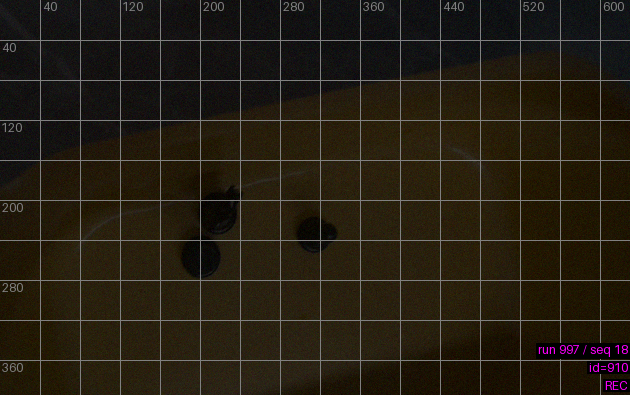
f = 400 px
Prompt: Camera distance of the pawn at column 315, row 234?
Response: 0.190 m.

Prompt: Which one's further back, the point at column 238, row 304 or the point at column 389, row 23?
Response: The point at column 389, row 23.

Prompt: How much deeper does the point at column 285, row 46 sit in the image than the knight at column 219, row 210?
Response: 0.029 m.

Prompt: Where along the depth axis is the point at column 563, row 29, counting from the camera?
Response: 0.254 m.

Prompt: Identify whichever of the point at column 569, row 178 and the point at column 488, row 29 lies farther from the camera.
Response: The point at column 488, row 29.

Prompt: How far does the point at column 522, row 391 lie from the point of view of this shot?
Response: 0.219 m.

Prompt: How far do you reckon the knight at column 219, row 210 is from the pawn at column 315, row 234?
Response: 0.046 m.

